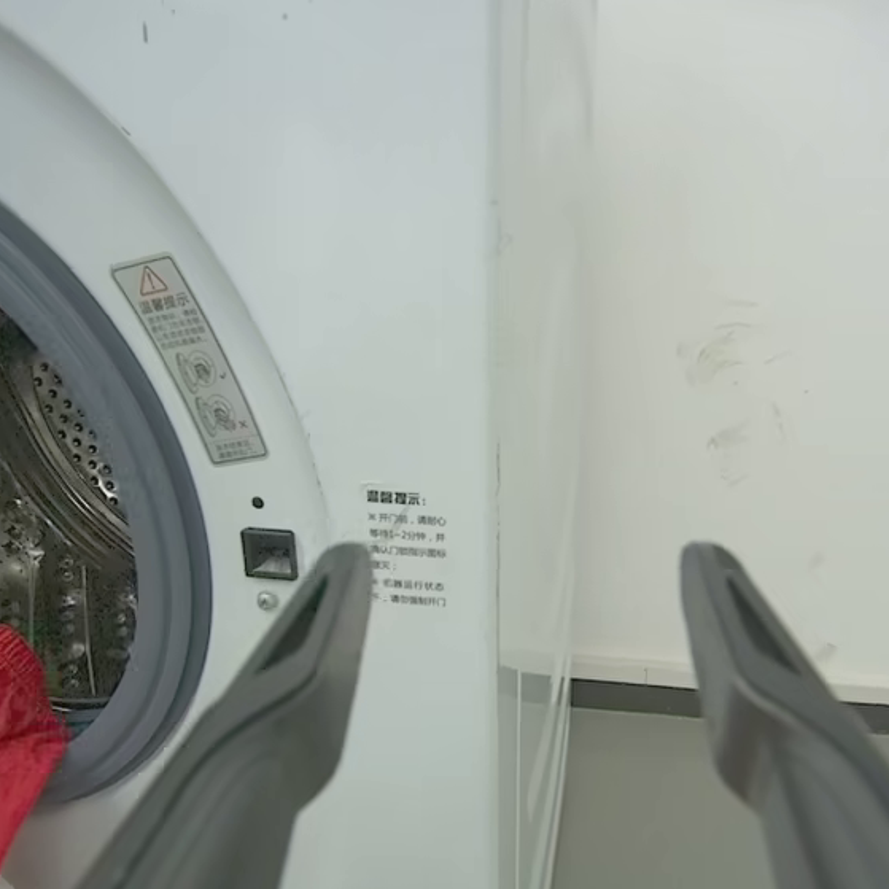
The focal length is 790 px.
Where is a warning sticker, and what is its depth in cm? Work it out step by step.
Pixel: (148, 279)
Endpoints: (140, 261), (245, 458)
Apparent size = sqrt((245 - 140)**2 + (458 - 261)**2) = 223 px
Real size ~ 8.2 cm
Distance from the camera = focal length * real size / apparent size = 790 * 8.2 / 223 = 29.0 cm
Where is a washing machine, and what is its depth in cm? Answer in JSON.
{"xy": [43, 266], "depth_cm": 29.4}
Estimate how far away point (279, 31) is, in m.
0.23
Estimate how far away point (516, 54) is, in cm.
25.5
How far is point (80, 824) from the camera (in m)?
0.41
